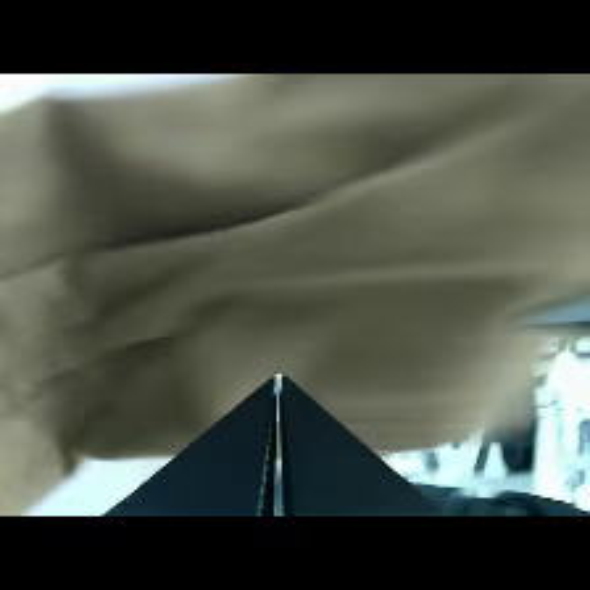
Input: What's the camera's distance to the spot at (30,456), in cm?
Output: 35.5 centimeters
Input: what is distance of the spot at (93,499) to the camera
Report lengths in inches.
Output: 15.1 inches
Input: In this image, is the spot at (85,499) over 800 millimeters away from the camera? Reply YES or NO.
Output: NO
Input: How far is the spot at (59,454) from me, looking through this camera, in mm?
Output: 368 millimeters
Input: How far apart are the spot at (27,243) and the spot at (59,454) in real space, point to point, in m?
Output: 0.123 meters
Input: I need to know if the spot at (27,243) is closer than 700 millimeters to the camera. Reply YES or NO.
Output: YES
